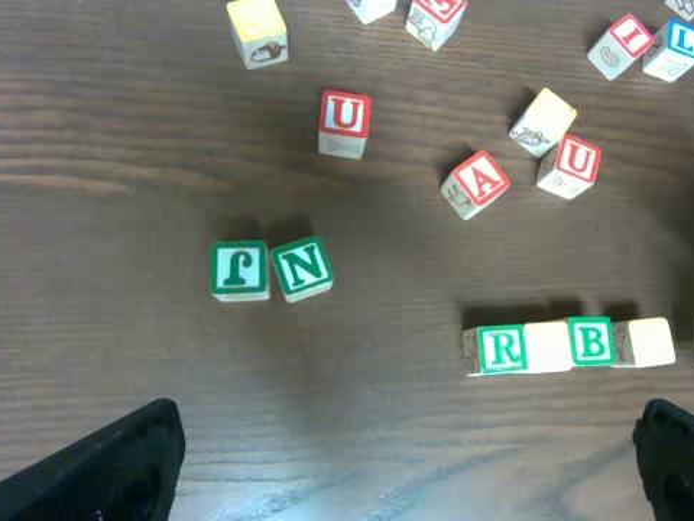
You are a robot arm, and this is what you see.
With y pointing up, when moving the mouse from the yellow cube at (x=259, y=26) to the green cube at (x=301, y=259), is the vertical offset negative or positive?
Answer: negative
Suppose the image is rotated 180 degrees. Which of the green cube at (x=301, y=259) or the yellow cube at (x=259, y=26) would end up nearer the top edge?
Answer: the green cube
